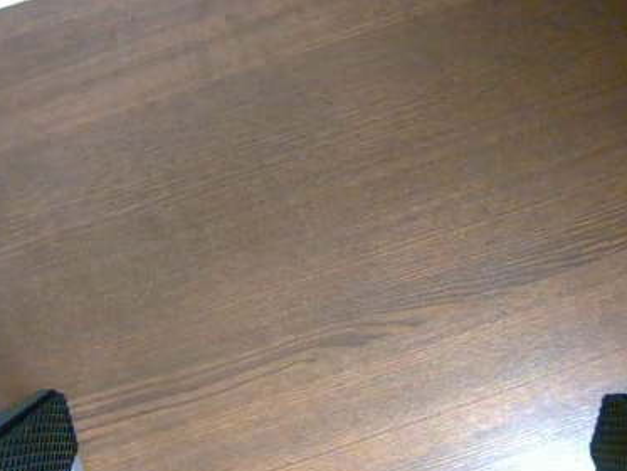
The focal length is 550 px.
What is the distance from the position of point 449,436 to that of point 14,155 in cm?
46.3

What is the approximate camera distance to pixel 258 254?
484 mm

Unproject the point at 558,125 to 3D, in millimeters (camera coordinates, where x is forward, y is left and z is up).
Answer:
(499, -230, 103)

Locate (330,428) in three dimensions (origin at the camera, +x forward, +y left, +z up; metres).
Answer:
(0.455, -0.014, -0.159)

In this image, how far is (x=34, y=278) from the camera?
0.488m

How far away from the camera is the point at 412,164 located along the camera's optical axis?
19.54 inches

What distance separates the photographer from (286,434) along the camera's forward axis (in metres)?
0.455

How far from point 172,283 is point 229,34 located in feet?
0.805

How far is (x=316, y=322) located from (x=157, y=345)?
138mm

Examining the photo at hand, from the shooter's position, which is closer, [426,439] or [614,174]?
[426,439]

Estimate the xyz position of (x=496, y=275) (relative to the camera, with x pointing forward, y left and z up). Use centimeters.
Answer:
(47.5, -16.1, -3.4)

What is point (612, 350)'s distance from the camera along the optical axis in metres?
0.459

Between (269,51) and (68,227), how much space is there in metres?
0.249

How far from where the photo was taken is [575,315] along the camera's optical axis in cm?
46.6

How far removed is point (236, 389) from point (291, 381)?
0.047 m

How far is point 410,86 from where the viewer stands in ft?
1.676

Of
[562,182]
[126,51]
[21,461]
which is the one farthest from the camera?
[126,51]

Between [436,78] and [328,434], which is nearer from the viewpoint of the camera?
[328,434]

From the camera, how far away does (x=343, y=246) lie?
0.483 metres

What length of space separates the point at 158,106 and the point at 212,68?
63mm

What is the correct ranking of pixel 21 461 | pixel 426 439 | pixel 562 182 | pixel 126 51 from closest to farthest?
pixel 21 461, pixel 426 439, pixel 562 182, pixel 126 51

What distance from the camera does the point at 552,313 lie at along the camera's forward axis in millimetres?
467

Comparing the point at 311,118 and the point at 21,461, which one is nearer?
the point at 21,461
